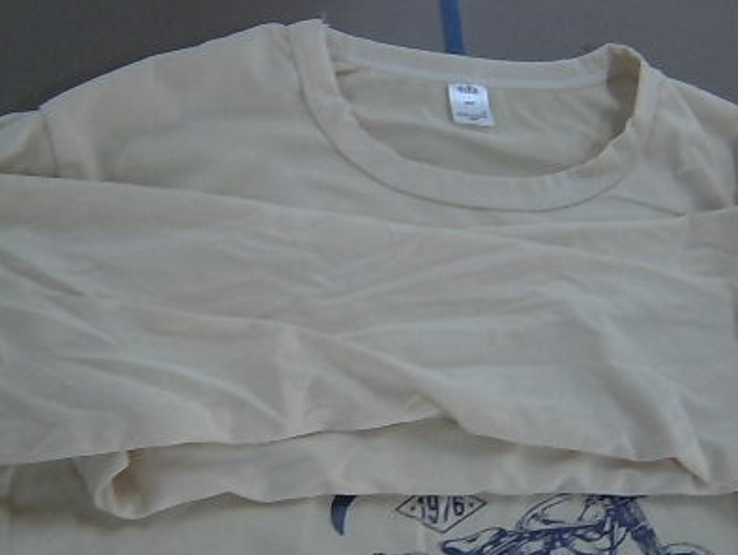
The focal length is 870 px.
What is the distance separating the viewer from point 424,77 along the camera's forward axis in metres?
0.433

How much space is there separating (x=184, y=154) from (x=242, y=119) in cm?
3.2

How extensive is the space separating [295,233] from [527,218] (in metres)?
0.115

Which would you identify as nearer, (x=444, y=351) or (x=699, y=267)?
(x=444, y=351)

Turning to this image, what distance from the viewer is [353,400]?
359 mm

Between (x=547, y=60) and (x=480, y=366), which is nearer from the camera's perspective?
(x=480, y=366)

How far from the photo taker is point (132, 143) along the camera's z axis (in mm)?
379

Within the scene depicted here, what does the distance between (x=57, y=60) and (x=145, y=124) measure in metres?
0.050

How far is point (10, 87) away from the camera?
15.03 inches

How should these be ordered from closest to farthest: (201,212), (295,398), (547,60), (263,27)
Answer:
(295,398) < (201,212) < (263,27) < (547,60)

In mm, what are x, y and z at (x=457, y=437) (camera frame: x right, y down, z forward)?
(38, 68, 366)

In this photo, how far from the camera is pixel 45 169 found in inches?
14.33

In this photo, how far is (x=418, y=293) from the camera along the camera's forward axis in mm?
391

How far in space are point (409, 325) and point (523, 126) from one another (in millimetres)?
126

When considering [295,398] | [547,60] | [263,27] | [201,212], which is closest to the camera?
[295,398]

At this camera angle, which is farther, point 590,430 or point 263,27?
point 263,27

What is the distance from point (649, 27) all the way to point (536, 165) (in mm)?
118

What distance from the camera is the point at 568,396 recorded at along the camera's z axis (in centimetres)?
37.6

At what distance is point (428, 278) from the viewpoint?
39.5 centimetres

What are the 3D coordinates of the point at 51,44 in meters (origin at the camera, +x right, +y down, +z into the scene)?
(-0.139, -0.102, 0.394)

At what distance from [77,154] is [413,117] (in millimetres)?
154

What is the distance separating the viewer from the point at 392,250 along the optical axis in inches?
15.59

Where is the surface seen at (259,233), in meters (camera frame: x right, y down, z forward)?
(-0.047, -0.019, 0.382)
